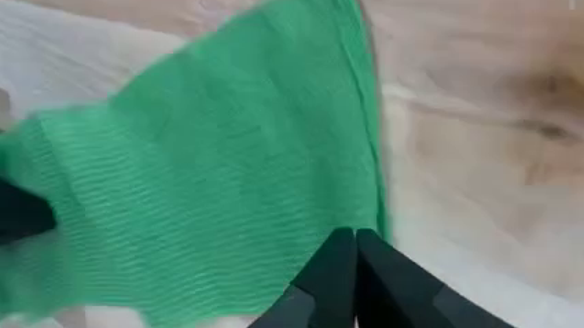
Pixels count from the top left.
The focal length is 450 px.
What's the camera depth reading for the spot at (407, 306), in inches?

2.6 inches or so.

From where this photo was taken, how far away is the spot at (87, 107), in inches?

Its depth is about 7.8 inches.

Which is nearer to the camera, would you say: the spot at (32, 298) or the spot at (259, 61)?

The spot at (259, 61), by the look of it.

How far does the spot at (463, 59) sit from the spot at (259, 61), in inches?

Best guess: 2.5 inches.

